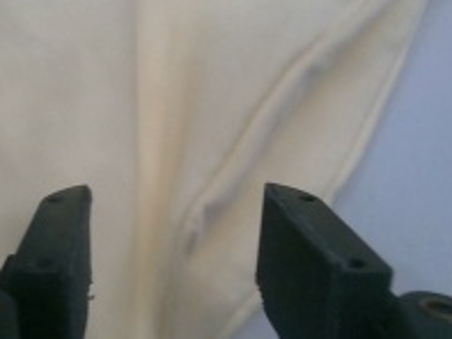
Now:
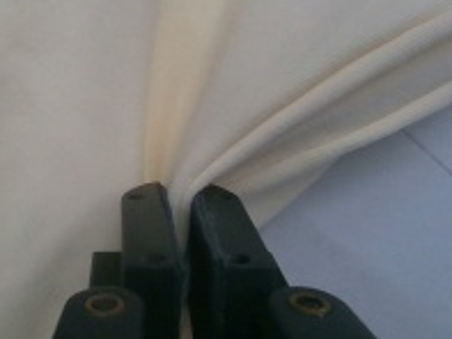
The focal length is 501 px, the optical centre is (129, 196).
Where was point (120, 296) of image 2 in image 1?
on the gripper
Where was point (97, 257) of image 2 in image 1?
on the gripper
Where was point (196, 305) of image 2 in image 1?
on the gripper
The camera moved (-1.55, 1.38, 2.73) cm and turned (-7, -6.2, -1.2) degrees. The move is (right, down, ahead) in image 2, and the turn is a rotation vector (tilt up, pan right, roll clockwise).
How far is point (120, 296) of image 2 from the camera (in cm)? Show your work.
In image 1: it moves with the camera, so can't triangulate
Depth by eye ≈ 7.2 cm
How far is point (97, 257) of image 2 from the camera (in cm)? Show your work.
In image 1: it moves with the camera, so can't triangulate
Depth by eye ≈ 8.9 cm
